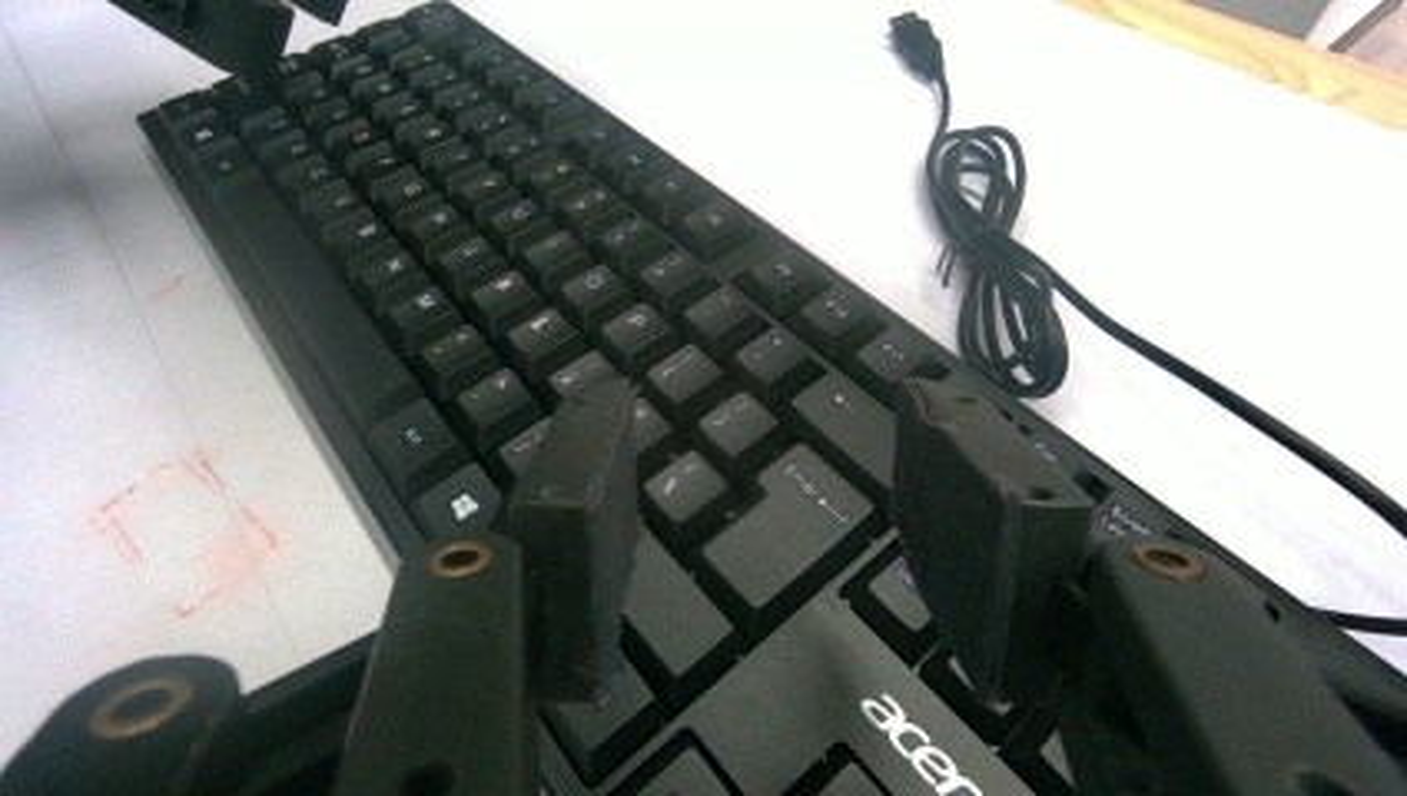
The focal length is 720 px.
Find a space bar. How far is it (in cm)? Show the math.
Position in the image: (363, 373)
Opposite edges: (286, 317), (341, 281)
Span in the image = √((341 − 286)² + (317 − 281)²) = 66 px
Real span ≈ 1.7 cm
Depth = focal length × real span / span in the image = 720 × 1.7 / 66 = 18.5 cm
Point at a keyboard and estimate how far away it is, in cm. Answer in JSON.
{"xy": [486, 257], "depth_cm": 19.7}
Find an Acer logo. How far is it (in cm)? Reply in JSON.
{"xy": [917, 751], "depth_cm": 12.3}
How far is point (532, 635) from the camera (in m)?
0.068
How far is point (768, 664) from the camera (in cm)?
13.2
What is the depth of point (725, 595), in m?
0.139
